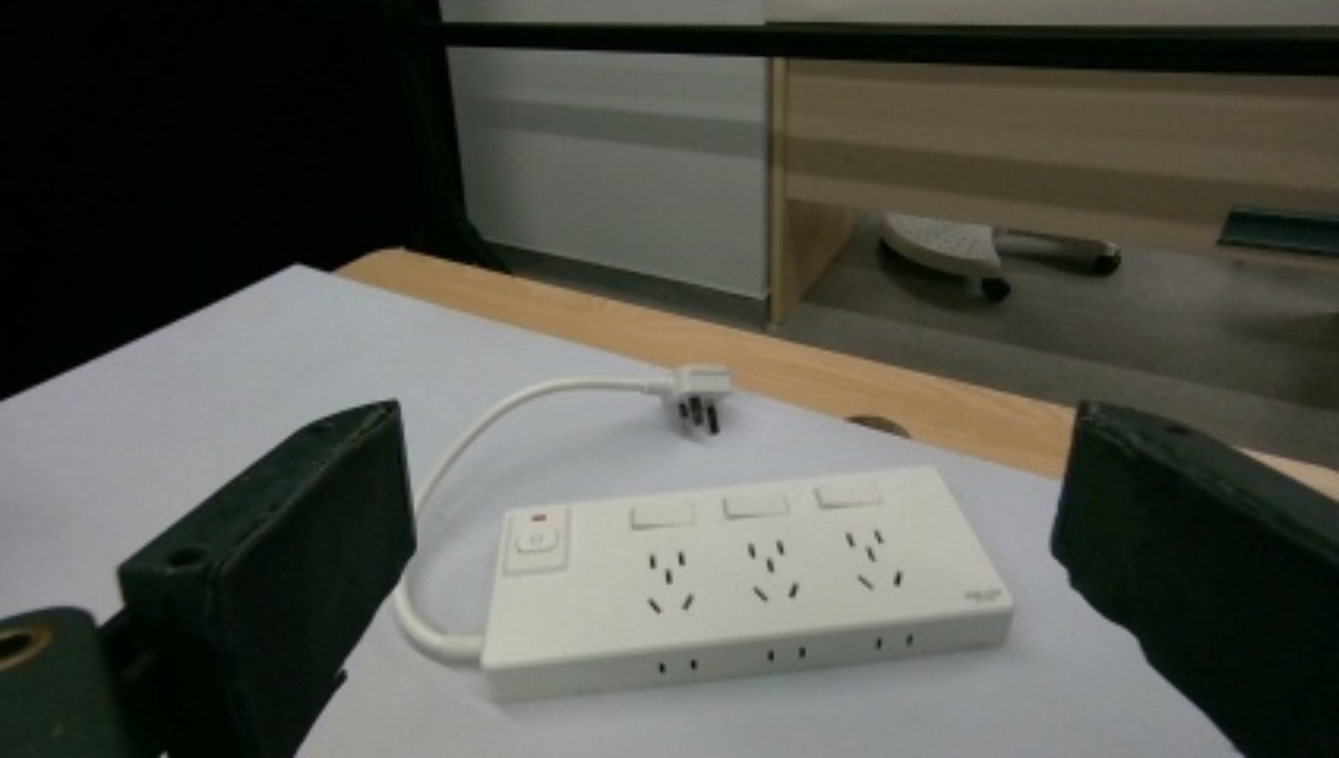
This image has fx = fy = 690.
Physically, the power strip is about 21cm in length.
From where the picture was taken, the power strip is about 29cm away.
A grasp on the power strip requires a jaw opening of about 8cm.
